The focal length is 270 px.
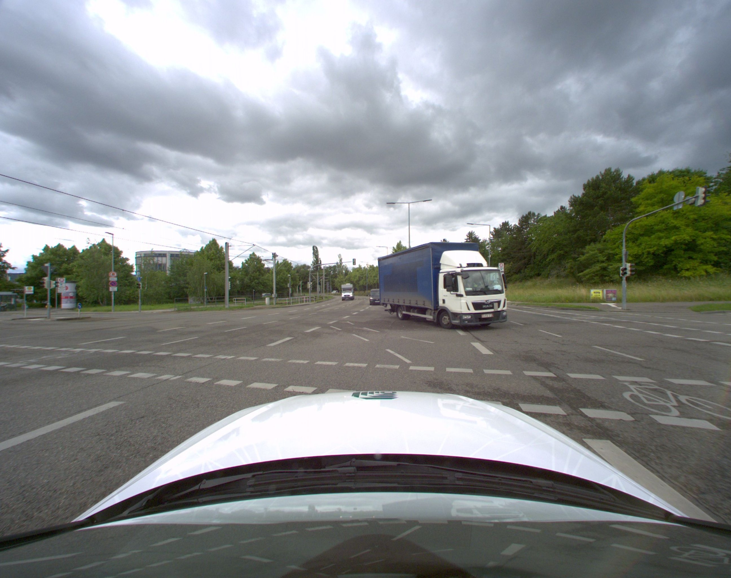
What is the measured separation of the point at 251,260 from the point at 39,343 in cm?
5375

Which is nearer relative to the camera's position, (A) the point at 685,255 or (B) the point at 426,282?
(B) the point at 426,282

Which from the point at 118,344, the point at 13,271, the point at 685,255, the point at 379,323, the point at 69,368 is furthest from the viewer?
the point at 13,271

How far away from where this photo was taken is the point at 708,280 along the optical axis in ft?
82.7

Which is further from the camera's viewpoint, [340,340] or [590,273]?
[590,273]

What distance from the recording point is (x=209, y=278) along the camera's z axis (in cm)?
4334

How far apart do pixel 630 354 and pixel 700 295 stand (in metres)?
24.7

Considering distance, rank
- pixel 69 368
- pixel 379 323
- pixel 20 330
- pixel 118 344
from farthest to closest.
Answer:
pixel 20 330, pixel 379 323, pixel 118 344, pixel 69 368

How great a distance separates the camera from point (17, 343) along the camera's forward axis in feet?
33.8

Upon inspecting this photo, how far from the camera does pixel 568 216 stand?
40.3 metres

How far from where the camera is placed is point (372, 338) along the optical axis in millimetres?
9146

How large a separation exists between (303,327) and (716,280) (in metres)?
36.6

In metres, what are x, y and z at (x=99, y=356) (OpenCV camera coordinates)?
(-7.23, 1.83, 7.31)

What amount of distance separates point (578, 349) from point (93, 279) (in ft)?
181

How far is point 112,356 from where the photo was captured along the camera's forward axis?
7.35m

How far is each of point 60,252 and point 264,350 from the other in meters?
69.5

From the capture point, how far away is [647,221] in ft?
98.5

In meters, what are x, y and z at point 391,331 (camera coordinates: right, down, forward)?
(0.82, 1.72, 10.89)

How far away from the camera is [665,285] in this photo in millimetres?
25836

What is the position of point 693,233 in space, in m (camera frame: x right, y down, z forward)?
(31.98, -5.27, 27.12)

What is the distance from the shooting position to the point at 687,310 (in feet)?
54.8

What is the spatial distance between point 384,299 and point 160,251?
70927 mm
